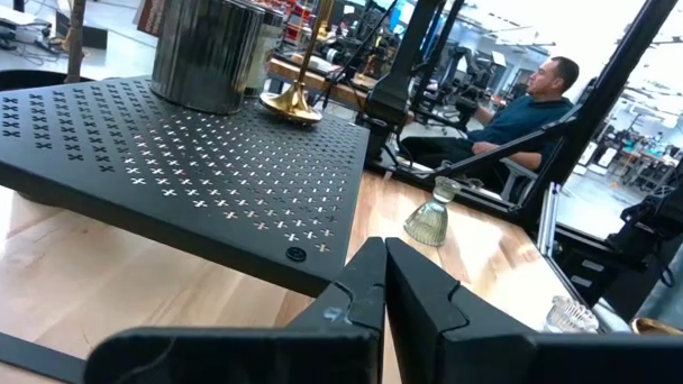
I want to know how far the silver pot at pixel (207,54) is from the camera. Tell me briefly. I'd say 294 mm.
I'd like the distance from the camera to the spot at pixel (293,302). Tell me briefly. About 347 mm from the camera.
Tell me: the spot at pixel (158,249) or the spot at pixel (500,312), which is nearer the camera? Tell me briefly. The spot at pixel (500,312), I think.
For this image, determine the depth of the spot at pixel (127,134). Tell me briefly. About 221 mm.
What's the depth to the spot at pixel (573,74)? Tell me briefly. Approximately 1805 mm.
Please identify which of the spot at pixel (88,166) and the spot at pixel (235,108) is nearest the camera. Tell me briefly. Looks like the spot at pixel (88,166).
